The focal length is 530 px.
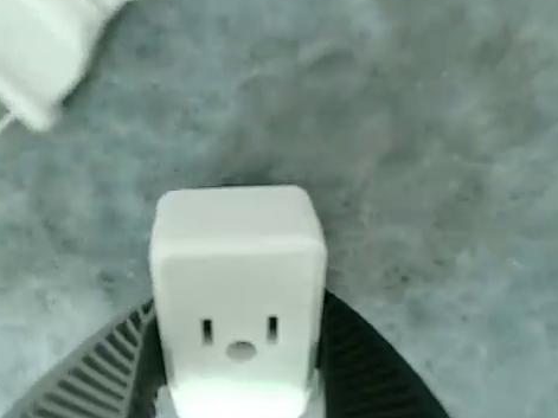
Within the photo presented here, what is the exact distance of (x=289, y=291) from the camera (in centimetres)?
10.4

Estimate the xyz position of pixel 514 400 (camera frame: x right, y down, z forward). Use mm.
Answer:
(68, 56, 159)

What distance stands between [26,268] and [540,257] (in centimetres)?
13.2

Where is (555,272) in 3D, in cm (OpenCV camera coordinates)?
(7.1, 1.7, 14.4)

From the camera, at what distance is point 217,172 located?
12.8 centimetres

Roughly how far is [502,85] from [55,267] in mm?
116

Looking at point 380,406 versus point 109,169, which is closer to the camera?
point 380,406

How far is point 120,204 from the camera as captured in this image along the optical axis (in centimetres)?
13.0

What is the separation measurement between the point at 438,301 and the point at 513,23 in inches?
2.72

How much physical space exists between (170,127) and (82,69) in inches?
0.89

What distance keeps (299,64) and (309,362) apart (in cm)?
6.5

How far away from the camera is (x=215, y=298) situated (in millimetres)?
104

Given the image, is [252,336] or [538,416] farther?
[538,416]

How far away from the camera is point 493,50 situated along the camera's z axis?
0.121m

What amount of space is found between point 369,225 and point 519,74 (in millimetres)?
47

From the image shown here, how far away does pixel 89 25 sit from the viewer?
109 mm

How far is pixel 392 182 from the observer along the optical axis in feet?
0.432

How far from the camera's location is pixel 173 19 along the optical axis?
11.5cm

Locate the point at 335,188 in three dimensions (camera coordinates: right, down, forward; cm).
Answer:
(1.4, -0.5, 13.1)

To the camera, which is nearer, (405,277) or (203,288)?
(203,288)

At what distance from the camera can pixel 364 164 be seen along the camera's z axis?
129mm
